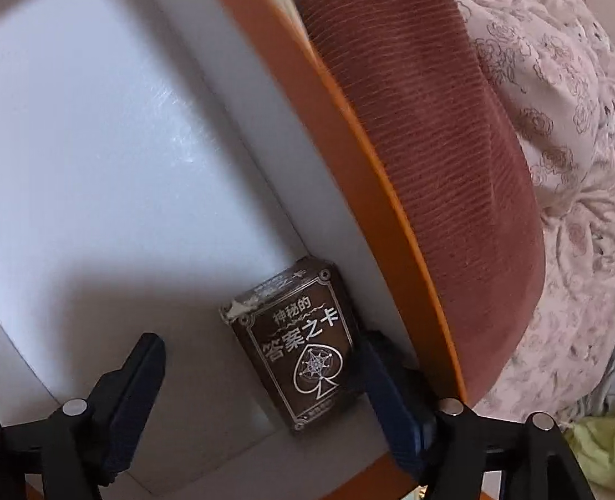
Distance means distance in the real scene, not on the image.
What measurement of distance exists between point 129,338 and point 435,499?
118 mm

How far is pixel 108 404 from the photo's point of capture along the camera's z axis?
71 millimetres

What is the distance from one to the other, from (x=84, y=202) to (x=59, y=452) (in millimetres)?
89

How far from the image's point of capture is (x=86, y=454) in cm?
5.6

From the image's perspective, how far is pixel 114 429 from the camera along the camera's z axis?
66 millimetres

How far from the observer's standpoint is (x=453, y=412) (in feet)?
0.25

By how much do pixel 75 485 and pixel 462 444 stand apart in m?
0.08

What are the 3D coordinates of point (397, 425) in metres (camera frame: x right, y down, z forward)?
(0.025, 0.046, 0.081)

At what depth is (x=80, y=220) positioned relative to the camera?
0.11 metres

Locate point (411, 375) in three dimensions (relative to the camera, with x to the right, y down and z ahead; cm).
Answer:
(3.1, 3.6, 9.3)

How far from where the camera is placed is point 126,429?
7.2 centimetres

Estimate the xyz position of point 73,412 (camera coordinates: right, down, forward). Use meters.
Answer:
(-0.058, 0.041, 0.064)

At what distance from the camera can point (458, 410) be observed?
77 mm

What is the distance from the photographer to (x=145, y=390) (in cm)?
9.1

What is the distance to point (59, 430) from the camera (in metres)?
0.06
